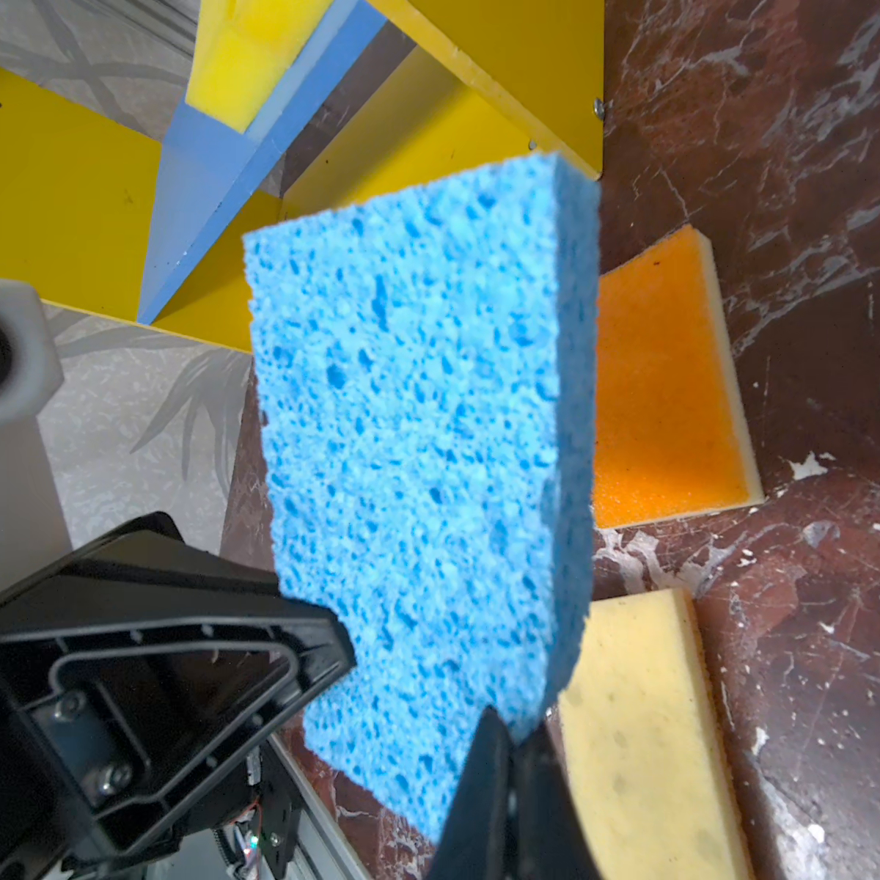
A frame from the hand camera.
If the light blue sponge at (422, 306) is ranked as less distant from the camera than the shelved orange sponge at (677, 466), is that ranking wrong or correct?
correct
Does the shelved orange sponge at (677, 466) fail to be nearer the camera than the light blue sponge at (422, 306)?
yes
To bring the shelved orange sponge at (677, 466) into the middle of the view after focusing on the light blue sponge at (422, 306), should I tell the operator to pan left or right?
right
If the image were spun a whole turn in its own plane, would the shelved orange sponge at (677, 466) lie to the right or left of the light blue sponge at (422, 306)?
right
